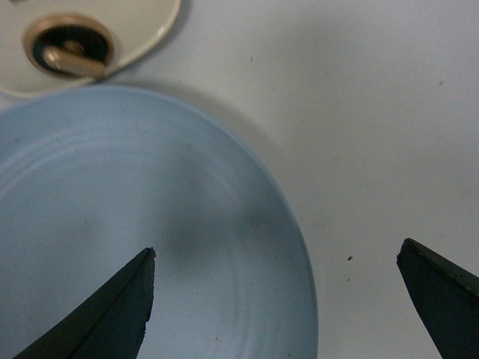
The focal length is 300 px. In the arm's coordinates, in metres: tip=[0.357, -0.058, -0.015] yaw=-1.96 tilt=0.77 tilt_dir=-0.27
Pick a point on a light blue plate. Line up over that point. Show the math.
Light blue plate: pixel (114, 172)
Going straight down, the gripper lands at: (267, 252)
Error right in the image ≈ -0.087 m
Error up in the image ≈ 0.043 m
Image right, in the arm's axes = (cos(yaw), sin(yaw)) = (cos(-1.96), sin(-1.96)) = (-0.379, -0.925)
Image up, in the arm's axes = (-sin(yaw), cos(yaw)) = (0.925, -0.379)
Move = error right × image right + error up × image up = -0.087 × (-0.379, -0.925) + 0.043 × (0.925, -0.379) = (0.073, 0.064) m
Target = tip + move = (0.357, -0.058) + (0.073, 0.064) = (0.430, 0.006) m
Distance to move = √(0.073² + 0.064²) = 0.097 m
Lined up before the move (within 0.02 m)? 0.097 ≥ 0.02, so no
